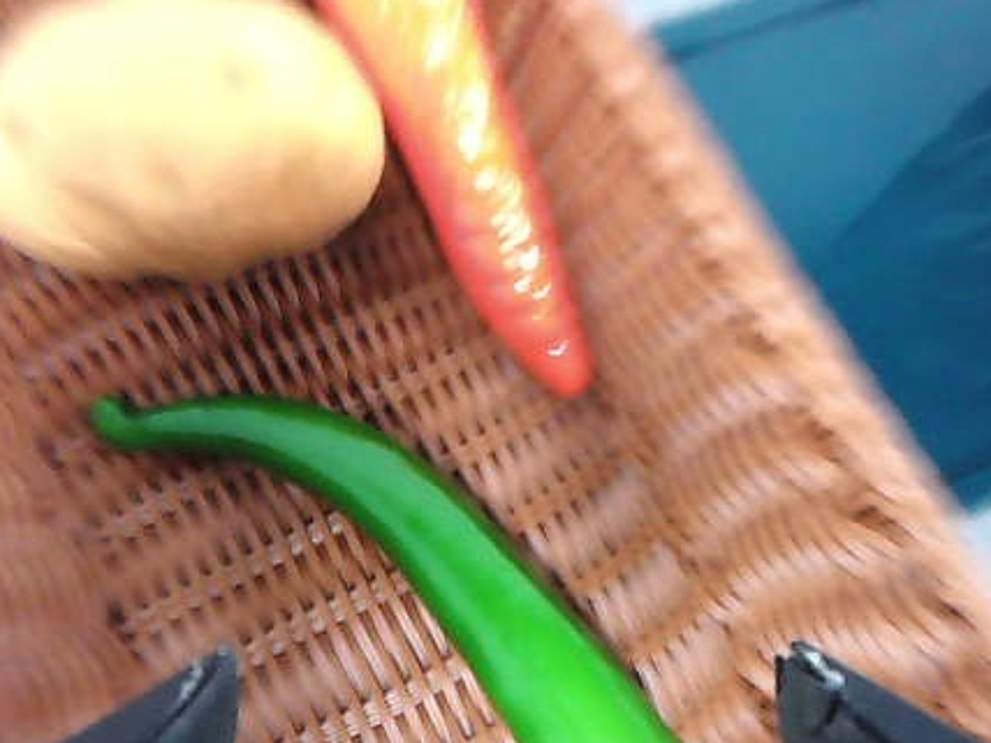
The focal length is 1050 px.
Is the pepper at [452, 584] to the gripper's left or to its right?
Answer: left
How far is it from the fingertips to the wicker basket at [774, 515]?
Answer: 13.0 cm
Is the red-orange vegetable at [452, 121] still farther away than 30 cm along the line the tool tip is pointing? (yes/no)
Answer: no
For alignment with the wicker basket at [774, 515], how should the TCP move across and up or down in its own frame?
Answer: right 6.1 cm and down 2.4 cm
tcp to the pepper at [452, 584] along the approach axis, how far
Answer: 9.4 cm
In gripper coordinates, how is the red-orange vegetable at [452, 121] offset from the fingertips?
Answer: left 1.4 cm, up 6.2 cm and forward 15.0 cm
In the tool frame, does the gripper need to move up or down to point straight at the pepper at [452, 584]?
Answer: down
